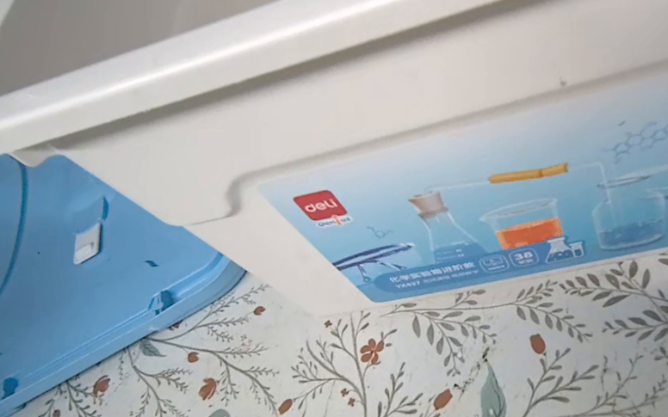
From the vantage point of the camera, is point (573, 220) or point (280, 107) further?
point (573, 220)

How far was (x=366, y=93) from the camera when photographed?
170mm

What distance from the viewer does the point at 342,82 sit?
0.168 meters

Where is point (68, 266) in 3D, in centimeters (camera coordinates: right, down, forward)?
(-17.0, 4.0, 43.9)

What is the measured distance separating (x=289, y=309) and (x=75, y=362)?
13.4cm

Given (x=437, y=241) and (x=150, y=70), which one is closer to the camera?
(x=150, y=70)

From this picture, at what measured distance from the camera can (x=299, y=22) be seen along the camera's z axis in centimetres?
14.6

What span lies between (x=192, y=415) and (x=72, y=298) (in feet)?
0.452

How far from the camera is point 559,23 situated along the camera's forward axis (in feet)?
0.470

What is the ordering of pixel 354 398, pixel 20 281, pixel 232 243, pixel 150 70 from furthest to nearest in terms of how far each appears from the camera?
pixel 20 281, pixel 354 398, pixel 232 243, pixel 150 70

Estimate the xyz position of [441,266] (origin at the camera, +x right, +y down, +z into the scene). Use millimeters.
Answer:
(47, 24, 251)

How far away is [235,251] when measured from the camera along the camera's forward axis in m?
0.255

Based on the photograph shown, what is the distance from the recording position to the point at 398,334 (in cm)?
28.9

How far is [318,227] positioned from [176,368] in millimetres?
162

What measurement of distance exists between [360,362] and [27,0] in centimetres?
18.6

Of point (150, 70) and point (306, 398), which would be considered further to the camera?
point (306, 398)

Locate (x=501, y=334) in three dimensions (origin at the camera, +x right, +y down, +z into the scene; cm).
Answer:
(7.9, 5.6, 26.0)

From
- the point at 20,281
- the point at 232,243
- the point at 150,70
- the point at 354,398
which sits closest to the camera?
the point at 150,70

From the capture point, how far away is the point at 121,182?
0.217 metres

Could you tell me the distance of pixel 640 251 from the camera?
0.229 meters

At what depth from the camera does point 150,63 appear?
0.164 metres

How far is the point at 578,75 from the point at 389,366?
17.0cm

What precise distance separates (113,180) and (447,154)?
0.112 metres
